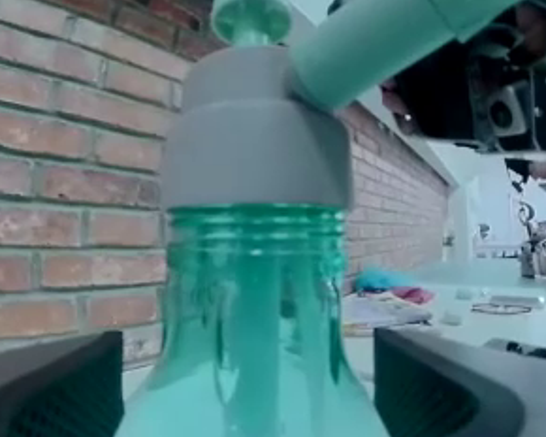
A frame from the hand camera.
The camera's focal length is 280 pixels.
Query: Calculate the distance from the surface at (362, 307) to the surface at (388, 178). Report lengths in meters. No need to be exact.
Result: ~0.77 m
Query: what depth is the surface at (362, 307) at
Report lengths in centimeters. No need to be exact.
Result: That's 66 cm.
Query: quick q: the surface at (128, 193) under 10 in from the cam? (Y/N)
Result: N
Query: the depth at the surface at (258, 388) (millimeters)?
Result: 85 mm from the camera.
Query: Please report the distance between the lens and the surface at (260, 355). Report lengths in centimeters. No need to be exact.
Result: About 9 cm from the camera.
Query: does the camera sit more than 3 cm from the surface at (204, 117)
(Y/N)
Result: Y
